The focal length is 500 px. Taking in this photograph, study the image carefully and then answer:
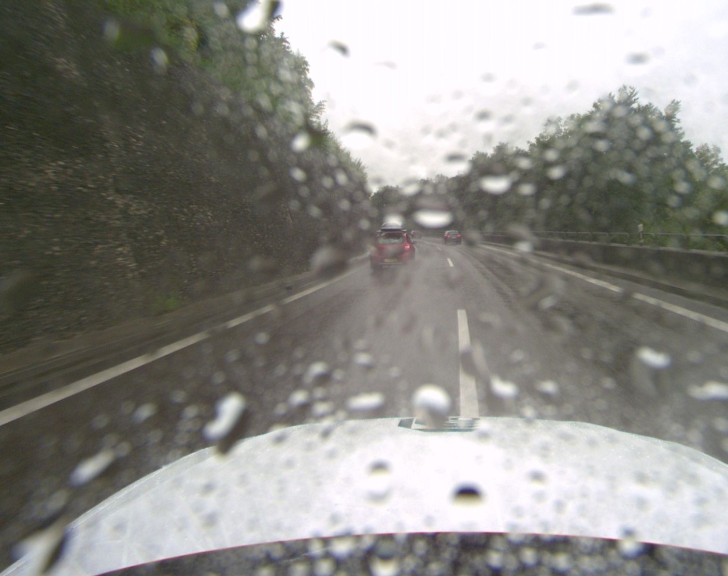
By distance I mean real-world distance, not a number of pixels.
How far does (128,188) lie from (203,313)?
8.81 ft

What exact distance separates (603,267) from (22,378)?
48.4 ft

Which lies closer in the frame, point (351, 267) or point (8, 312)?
point (8, 312)

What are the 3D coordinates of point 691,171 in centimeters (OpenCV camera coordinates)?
(2144, -741, 2960)

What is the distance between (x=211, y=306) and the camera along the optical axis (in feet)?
35.0

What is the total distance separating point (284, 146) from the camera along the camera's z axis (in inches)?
834

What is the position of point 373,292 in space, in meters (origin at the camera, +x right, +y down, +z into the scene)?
(0.46, 0.11, 19.06)

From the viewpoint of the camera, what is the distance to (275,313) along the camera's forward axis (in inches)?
389

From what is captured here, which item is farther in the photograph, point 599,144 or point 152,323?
point 599,144

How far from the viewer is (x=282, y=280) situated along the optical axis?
16.1 m

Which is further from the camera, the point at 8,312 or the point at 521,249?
the point at 521,249

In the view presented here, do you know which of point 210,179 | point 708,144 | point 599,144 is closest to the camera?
point 210,179

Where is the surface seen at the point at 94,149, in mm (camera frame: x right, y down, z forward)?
(-4636, -2455, 9320)

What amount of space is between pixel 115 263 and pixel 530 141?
151ft

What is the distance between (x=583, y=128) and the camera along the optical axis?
41049mm

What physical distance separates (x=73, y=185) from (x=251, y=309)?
145 inches

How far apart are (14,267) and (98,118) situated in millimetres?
3742

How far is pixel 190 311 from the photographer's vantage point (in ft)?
33.0

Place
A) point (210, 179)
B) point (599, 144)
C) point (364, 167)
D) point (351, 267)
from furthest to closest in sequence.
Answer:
point (364, 167) → point (599, 144) → point (351, 267) → point (210, 179)

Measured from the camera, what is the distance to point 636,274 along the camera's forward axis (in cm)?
1275

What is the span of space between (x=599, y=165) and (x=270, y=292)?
99.1 ft

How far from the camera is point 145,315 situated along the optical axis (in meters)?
9.37

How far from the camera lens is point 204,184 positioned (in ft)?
42.5
